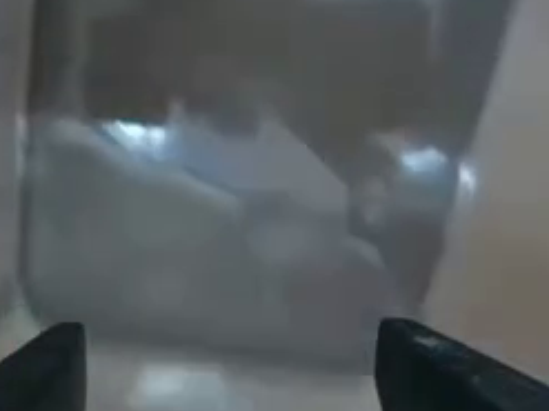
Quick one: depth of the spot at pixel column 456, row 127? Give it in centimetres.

20.8 centimetres from the camera.

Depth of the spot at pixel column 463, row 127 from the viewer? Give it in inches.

I'd estimate 8.2 inches.

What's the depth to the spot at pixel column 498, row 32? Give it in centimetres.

Close to 20.0 centimetres.

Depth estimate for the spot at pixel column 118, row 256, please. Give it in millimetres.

I'd estimate 215 millimetres.

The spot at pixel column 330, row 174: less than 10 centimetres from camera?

no

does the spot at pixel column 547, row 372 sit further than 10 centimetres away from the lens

yes

